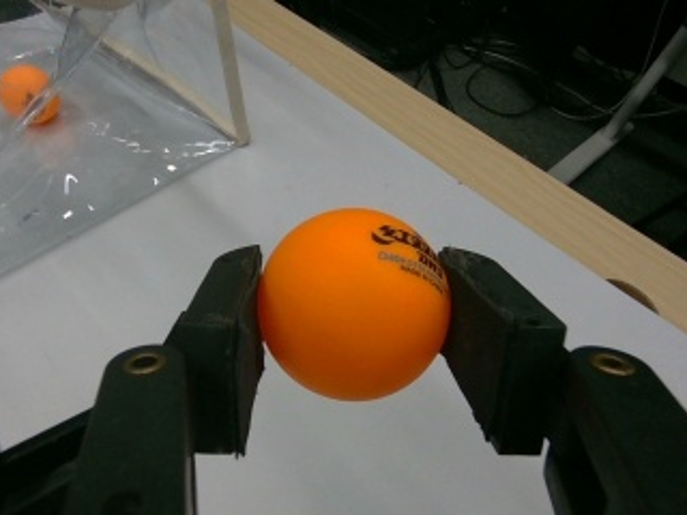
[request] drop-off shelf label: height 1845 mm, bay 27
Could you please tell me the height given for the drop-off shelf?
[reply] The height given for the drop-off shelf is 1845 mm.
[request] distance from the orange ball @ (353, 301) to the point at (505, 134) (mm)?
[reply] roughly 1552 millimeters
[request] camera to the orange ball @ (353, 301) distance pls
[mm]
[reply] The orange ball @ (353, 301) sits about 79 millimeters away.
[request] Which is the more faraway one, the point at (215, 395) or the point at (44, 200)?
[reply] That's the point at (44, 200).
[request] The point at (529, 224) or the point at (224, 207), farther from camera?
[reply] It would be the point at (529, 224).
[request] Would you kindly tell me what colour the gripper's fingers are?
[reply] The gripper's fingers are black or very dark.
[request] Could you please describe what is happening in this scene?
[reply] A dark two-fingered gripper is holding an orange ball with black printing on it above a white surface. Another orange ball can be seen at the upper left, in or behind a clear plastic container. Beyond the light wooden edge of the table, there are some cables on a dark floor.
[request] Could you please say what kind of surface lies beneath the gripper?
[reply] Beneath the gripper is a flat white surface with a light wood-coloured border.
